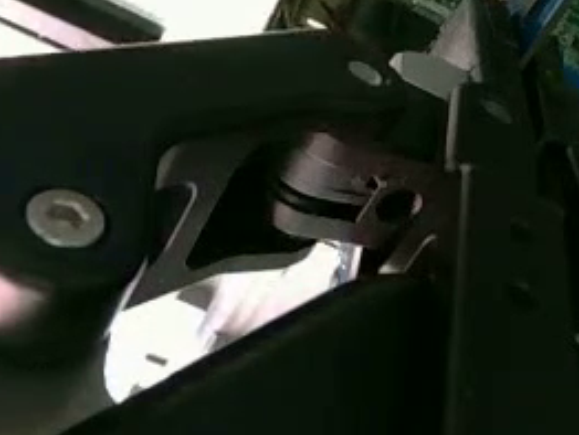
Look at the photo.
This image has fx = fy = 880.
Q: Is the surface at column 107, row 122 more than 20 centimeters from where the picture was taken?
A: No.
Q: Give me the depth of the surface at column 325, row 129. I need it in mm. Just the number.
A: 107
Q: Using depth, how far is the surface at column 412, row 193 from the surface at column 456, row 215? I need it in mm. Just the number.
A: 23
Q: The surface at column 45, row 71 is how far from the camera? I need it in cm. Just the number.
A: 9
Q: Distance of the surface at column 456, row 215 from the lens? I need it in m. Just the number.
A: 0.09
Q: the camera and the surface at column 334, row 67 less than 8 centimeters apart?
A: No.
